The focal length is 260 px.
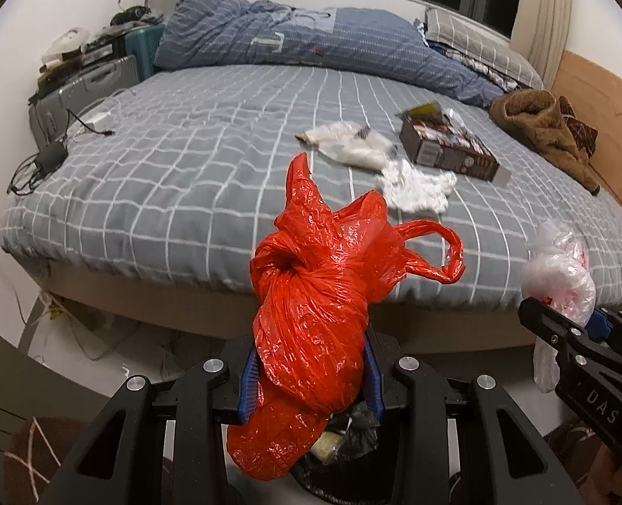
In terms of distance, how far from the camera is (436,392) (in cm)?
6.0

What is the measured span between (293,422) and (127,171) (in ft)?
1.148

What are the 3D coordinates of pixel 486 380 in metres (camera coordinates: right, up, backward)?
(0.053, -0.039, -0.060)

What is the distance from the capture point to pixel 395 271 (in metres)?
0.110

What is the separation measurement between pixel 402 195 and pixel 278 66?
894 mm

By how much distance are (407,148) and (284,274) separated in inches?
14.12

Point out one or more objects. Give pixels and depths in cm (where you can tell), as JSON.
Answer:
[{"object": "black-lined trash bin", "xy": [337, 495]}, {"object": "crumpled red plastic bag", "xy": [312, 315], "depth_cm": 8.3}, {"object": "clear bag", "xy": [560, 281]}]

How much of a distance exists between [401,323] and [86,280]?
1.708 ft

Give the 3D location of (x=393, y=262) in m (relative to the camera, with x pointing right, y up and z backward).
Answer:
(0.035, -0.004, -0.109)

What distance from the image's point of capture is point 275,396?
0.254 feet

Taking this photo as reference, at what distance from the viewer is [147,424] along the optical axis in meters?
0.050

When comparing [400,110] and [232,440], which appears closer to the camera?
[232,440]

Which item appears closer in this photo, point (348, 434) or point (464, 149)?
point (464, 149)

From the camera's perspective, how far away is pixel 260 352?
0.258 feet

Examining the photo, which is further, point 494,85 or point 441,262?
point 494,85

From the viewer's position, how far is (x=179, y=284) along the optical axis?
268 millimetres

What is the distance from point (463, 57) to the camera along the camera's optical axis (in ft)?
2.452

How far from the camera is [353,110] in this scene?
19.05 inches
